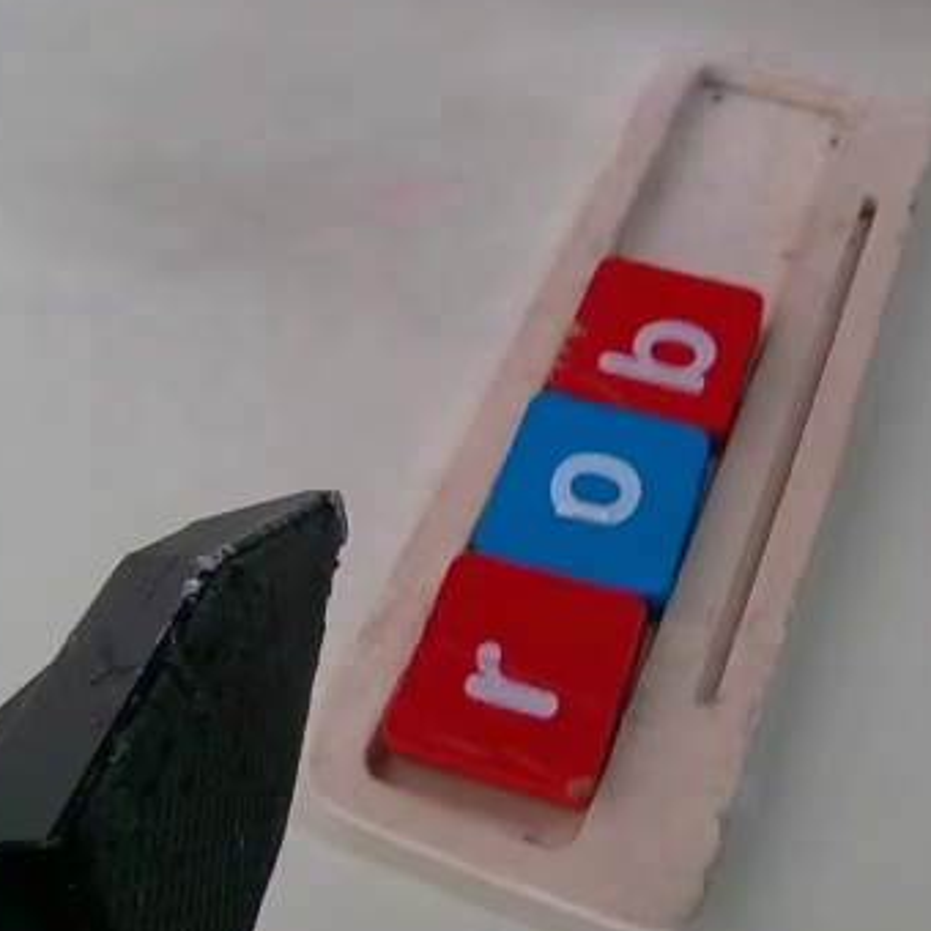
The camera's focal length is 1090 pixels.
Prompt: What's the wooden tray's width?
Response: 5.9 centimetres

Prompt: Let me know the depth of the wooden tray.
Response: 21.5 centimetres

